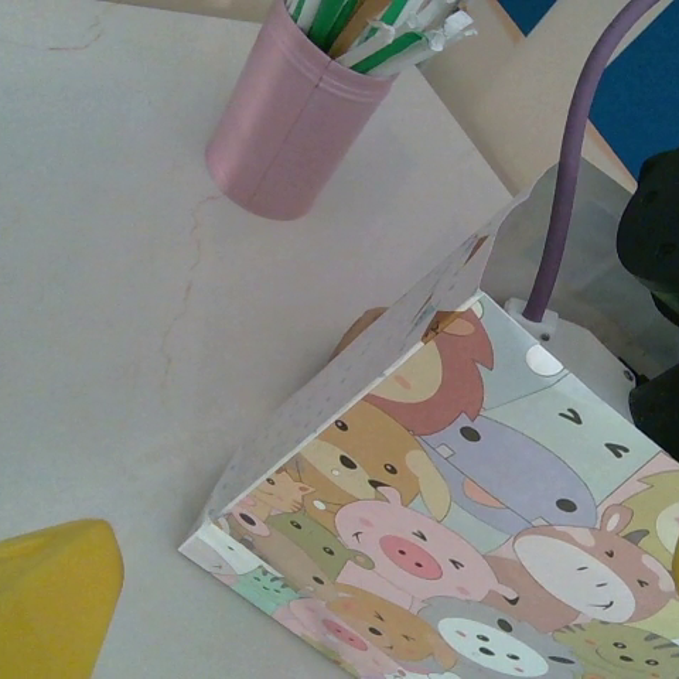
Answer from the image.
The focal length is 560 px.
Should the gripper head right in the camera's view if it wants to get sideways closer to the pink cup? no
Would a gripper starting at the left edge of the image have less or more risk of hitting the bag at x=444, y=512 than one at the right edge? less
Turning the image 90 degrees clockwise, in which half would the bag at x=444, y=512 land, bottom or top? bottom
